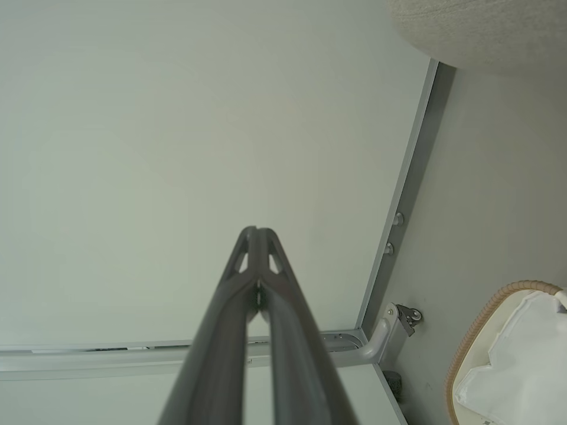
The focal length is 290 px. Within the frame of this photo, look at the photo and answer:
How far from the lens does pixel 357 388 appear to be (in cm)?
77.0

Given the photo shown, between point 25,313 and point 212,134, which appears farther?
point 25,313

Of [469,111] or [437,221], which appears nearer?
[469,111]

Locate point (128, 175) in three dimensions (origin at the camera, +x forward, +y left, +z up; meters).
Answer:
(0.599, 0.339, 0.081)

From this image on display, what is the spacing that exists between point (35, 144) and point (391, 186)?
798 mm

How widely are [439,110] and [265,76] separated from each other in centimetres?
41.5

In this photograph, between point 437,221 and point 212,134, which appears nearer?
point 212,134

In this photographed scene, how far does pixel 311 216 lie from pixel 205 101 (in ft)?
1.197

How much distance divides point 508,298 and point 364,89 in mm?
438

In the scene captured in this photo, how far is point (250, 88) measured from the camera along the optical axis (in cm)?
57.0

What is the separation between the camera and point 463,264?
25.29 inches

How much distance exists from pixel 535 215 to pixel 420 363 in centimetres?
47.8

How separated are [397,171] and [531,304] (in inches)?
15.46

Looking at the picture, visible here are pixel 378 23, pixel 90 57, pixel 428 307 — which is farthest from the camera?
pixel 428 307

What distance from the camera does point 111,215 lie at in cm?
63.1

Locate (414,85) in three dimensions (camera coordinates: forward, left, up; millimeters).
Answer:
(627, -270, 262)

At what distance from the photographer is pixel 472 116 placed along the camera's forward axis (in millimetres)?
612

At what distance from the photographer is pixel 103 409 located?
0.663 metres

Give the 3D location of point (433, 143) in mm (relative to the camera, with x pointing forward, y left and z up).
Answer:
(725, -354, 164)

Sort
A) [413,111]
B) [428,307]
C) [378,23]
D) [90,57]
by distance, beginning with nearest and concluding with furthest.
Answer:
[90,57] → [378,23] → [413,111] → [428,307]

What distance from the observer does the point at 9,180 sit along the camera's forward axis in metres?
0.546

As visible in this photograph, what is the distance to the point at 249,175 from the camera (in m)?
0.656

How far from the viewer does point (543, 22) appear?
0.176m
